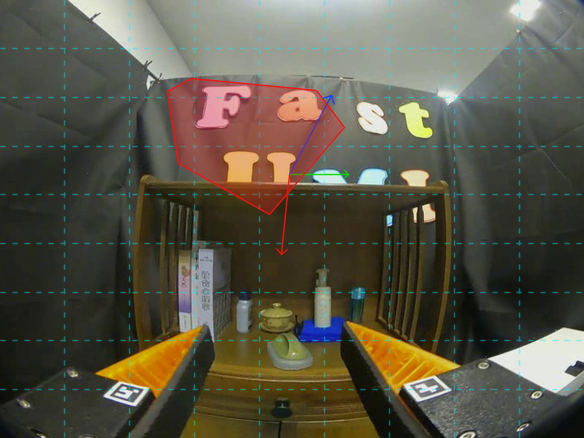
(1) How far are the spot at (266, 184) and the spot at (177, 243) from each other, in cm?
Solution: 29.8 cm
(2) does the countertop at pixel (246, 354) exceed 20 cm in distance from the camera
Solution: yes
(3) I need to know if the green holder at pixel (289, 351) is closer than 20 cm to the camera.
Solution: no
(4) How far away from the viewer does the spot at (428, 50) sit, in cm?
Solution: 187.1 cm
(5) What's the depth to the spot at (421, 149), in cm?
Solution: 129.2 cm
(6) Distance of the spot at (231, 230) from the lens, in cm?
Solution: 76.5 cm
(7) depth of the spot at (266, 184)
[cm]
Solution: 42.7 cm
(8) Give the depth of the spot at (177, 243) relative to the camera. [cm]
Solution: 57.8 cm
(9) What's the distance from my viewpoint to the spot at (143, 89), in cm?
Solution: 127.4 cm
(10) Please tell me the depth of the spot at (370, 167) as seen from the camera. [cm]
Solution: 122.7 cm
